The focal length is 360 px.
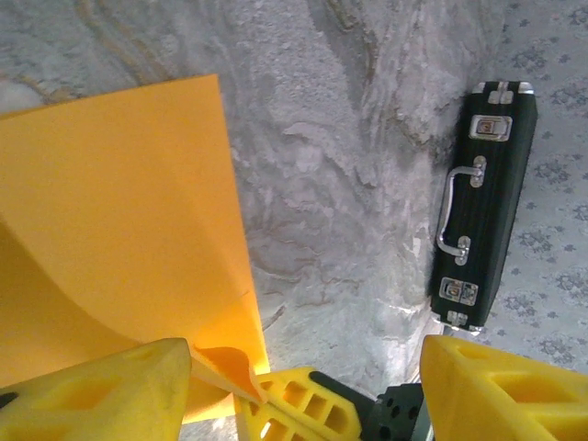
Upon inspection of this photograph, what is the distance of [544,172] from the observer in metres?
0.57

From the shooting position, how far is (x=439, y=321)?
46.1 cm

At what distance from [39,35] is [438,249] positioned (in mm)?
452

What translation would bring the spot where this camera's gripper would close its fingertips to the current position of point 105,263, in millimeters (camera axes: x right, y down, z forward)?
(-65, -21, 24)

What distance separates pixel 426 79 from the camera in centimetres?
31.8

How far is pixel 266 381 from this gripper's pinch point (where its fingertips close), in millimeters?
99

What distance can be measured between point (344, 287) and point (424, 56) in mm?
207

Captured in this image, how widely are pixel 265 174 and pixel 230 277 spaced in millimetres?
52

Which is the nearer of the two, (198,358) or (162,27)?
(162,27)

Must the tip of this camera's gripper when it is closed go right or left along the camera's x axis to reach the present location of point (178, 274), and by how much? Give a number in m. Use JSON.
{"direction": "left", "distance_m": 0.049}

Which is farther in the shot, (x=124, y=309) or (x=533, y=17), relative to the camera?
(x=533, y=17)

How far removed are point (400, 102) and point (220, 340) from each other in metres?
0.22

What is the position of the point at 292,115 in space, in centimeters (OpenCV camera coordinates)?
(-0.3, -5.3, 18.2)

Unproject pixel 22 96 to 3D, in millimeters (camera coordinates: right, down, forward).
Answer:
(-72, -33, 93)

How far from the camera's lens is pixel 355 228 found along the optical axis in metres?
0.27

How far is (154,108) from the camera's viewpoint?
0.12 metres

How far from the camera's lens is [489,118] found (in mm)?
399

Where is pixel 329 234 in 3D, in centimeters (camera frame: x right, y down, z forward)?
(2.0, 0.9, 23.6)

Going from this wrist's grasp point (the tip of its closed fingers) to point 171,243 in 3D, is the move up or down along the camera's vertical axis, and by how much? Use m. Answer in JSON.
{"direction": "up", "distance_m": 0.026}

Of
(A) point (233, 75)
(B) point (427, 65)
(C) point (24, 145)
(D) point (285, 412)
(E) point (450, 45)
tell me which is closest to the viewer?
(C) point (24, 145)

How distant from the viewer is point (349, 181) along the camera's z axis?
0.24 m

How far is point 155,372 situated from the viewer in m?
0.07

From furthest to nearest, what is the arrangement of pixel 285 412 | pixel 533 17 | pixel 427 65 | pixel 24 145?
pixel 533 17, pixel 427 65, pixel 285 412, pixel 24 145

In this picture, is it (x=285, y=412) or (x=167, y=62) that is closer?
(x=167, y=62)

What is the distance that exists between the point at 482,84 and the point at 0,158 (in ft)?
1.48

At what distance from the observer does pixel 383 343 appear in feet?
1.22

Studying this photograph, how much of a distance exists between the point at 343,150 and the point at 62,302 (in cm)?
17.1
